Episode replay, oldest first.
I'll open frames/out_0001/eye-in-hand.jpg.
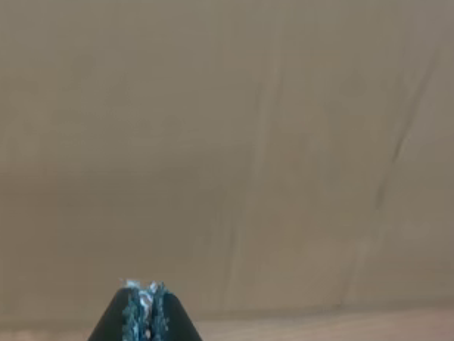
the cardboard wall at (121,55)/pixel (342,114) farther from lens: Pixel (342,114).
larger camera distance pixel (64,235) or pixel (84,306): Pixel (84,306).
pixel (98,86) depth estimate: 37.9 cm.
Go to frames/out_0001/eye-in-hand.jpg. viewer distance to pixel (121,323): 7.6 cm.
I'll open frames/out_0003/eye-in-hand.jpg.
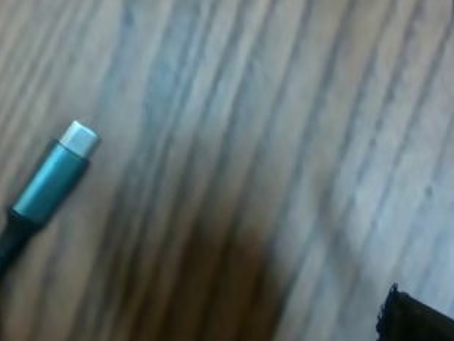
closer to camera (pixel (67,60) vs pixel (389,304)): Pixel (389,304).
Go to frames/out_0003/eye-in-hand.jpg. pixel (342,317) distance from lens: 12.8 cm.
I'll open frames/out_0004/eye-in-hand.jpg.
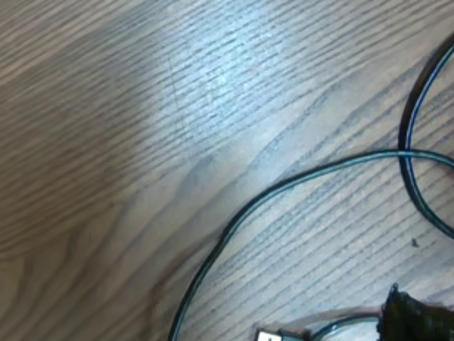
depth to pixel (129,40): 25.6 cm.
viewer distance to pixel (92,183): 26.2 cm.
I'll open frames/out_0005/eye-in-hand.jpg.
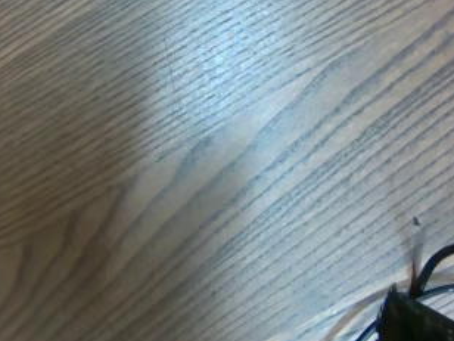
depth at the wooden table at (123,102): 25.6 cm.
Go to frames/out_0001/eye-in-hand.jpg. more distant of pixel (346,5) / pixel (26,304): Pixel (26,304).
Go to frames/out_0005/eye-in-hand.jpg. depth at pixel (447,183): 28.5 cm.
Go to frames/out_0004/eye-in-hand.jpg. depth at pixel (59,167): 25.9 cm.
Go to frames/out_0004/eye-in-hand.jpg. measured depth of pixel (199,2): 25.9 cm.
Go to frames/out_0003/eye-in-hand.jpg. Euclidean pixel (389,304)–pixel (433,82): 6.1 cm.
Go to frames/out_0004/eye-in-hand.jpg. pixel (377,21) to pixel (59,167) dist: 19.3 cm.
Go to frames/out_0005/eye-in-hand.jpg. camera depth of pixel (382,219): 28.3 cm.
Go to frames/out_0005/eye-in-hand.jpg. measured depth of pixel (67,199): 25.9 cm.
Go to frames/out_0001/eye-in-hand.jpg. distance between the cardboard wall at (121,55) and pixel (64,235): 20.9 cm.
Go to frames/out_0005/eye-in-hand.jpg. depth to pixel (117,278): 26.9 cm.
